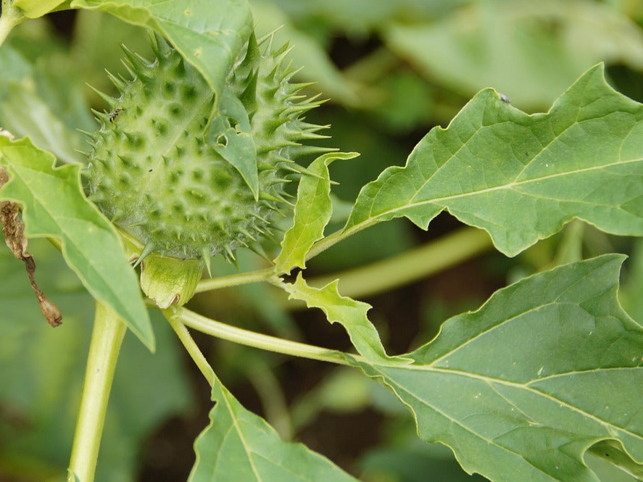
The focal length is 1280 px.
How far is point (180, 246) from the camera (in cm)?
22.8
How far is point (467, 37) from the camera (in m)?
0.402
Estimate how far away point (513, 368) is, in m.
0.226
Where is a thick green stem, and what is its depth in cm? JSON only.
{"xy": [257, 339], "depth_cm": 22.7}
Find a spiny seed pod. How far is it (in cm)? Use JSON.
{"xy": [186, 167], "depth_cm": 22.5}
